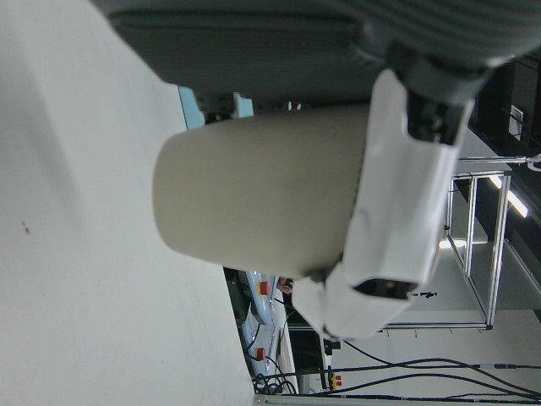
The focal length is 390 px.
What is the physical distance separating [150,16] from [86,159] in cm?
29.6

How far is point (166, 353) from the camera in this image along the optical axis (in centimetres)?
45.0

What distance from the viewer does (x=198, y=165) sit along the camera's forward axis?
0.128 metres

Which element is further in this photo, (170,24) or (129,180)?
(129,180)

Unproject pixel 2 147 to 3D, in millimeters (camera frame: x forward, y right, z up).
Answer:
(257, -177, 36)

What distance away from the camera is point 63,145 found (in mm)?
311

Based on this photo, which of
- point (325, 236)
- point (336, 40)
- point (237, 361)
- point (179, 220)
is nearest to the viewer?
point (336, 40)

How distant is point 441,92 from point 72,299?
0.321 metres

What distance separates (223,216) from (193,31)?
2.31 inches

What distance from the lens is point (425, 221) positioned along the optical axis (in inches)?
3.16

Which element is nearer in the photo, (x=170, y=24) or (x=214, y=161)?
(x=170, y=24)

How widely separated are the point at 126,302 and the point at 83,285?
0.217ft

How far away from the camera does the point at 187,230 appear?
13.1cm

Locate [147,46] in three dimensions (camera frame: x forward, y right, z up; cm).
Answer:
(8.3, -2.7, 3.3)

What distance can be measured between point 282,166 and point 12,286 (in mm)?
236

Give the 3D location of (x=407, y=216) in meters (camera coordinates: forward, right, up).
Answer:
(0.080, 0.028, -0.003)

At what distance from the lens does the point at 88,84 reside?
34.6 cm

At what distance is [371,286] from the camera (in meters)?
0.091

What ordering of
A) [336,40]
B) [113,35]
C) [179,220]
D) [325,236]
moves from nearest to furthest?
[336,40] → [325,236] → [179,220] → [113,35]

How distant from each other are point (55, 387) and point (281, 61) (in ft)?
1.015

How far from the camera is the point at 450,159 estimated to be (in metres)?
0.075

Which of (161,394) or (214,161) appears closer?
(214,161)

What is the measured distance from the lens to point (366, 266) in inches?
3.40
